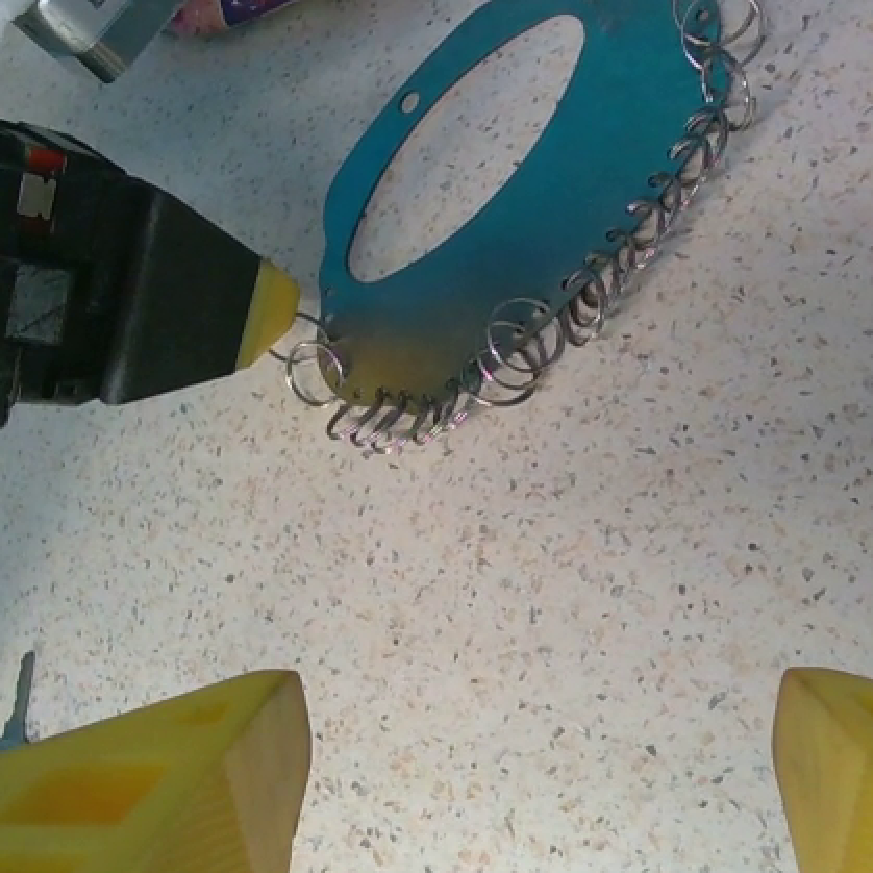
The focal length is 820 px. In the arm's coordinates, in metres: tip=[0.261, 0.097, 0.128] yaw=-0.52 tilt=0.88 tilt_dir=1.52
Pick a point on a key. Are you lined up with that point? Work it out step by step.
Key: at (28, 671)
Spot straight below the gripper: (777, 682)
Offset right in the picture ≈ -0.299 m
Offset up in the picture ≈ 0.001 m
Picture right, in the arm's axes = (cos(yaw), sin(yaw)) = (cos(-0.52), sin(-0.52)) = (0.868, -0.497)
Picture up, in the arm's axes = (-sin(yaw), cos(yaw)) = (0.497, 0.868)
Move = offset right × picture right + offset up × picture up = -0.299 × (0.868, -0.497) + 0.001 × (0.497, 0.868) = (-0.259, 0.149) m
New position = tip + move = (0.261, 0.097) + (-0.259, 0.149) = (0.002, 0.246) m
Distance to move = √((-0.259)² + 0.149²) = 0.299 m
Lined up (within 0.02 m)? 0.299 ≥ 0.02, so no
